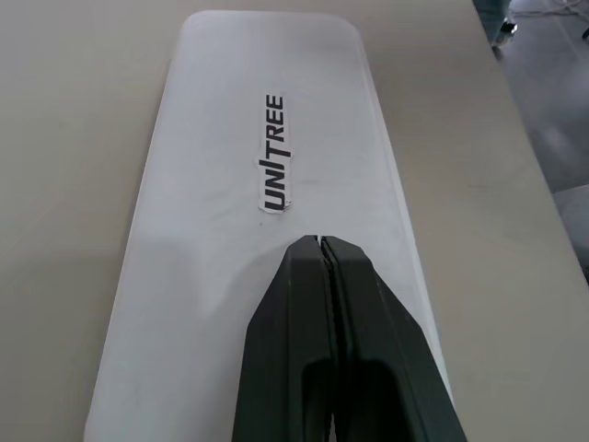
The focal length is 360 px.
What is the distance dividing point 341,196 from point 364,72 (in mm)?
69

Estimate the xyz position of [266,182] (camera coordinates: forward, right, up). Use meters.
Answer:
(0.113, -0.009, 0.012)

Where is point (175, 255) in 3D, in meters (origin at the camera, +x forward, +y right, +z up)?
(0.101, -0.033, -0.009)

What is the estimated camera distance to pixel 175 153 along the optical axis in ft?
0.392

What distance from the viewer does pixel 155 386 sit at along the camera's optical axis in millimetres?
83

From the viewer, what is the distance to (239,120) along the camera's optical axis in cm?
12.7

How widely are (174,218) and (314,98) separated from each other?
0.068 metres

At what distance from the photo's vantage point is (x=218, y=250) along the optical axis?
10.1cm

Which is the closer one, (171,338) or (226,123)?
(171,338)

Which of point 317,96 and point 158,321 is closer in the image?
point 158,321

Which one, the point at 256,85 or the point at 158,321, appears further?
the point at 256,85

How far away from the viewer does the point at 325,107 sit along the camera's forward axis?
13.3 cm

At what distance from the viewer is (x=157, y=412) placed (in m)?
0.079

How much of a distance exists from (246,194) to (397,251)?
0.048 m

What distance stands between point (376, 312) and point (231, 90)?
10.3cm

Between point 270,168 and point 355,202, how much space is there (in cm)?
2.9

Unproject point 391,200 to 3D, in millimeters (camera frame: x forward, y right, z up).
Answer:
(117, 31, 7)

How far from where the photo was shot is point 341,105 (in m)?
0.135

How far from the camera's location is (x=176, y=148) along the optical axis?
0.121 m

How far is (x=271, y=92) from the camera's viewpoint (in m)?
0.135
